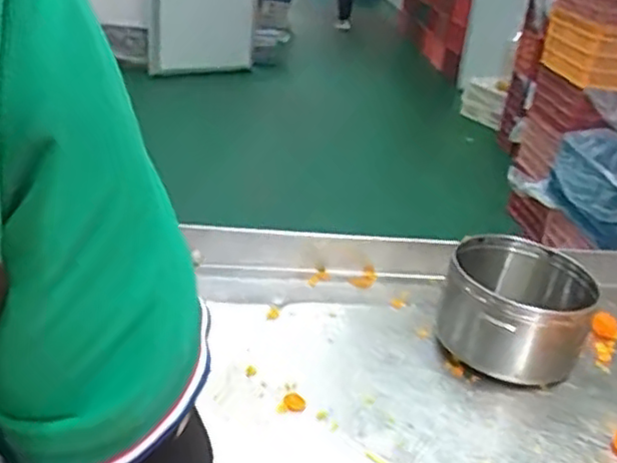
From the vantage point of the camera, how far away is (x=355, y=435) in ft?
1.95

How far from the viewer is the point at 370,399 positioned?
2.077 feet

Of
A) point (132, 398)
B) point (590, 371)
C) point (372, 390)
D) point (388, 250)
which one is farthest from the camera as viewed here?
point (388, 250)

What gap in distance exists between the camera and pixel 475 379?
2.243 ft

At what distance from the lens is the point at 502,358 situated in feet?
2.18

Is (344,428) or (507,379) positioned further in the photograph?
(507,379)

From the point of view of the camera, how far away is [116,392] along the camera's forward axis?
0.712 ft

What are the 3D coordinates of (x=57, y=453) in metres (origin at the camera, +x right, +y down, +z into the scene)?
(-0.077, 0.068, 0.219)

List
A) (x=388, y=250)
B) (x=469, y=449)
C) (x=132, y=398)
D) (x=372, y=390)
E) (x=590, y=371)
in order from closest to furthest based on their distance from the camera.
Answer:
(x=132, y=398)
(x=469, y=449)
(x=372, y=390)
(x=590, y=371)
(x=388, y=250)

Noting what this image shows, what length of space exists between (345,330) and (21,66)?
61.7 centimetres

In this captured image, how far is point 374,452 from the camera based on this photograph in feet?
1.90

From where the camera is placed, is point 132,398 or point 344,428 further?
point 344,428

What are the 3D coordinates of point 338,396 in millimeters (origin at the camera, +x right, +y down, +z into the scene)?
(28, 153, 642)

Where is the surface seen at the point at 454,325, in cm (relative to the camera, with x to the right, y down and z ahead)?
(15.5, 10.0, 73.1)

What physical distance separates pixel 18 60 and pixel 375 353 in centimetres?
59.0

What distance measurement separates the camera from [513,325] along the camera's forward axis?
2.111 ft

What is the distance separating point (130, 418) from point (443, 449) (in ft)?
1.39

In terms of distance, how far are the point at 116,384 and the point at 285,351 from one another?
495mm

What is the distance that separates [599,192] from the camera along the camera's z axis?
2600 mm

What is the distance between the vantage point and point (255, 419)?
1.997 ft

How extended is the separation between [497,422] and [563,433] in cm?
6.1

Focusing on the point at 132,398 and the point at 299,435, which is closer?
the point at 132,398

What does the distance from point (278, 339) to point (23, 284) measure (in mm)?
554
